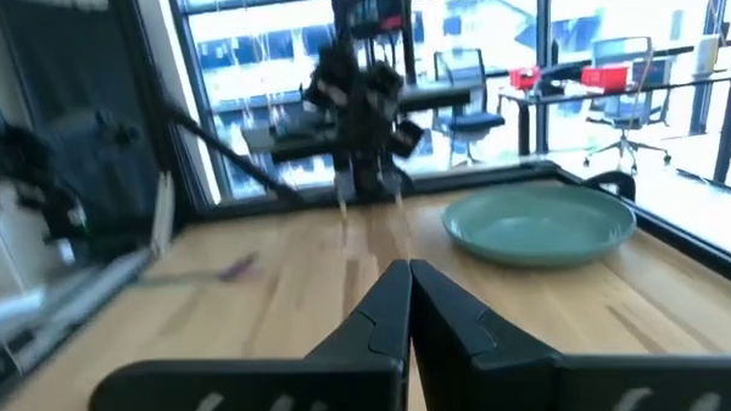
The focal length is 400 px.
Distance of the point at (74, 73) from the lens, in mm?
The depth is 2434 millimetres.
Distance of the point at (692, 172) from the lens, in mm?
The depth is 3035 millimetres.
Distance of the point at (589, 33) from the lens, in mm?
The depth is 3564 millimetres.
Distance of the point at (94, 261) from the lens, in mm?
The depth is 700 millimetres.
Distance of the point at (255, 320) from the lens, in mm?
The depth is 457 millimetres.
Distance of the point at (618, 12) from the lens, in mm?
The depth is 3507 millimetres.
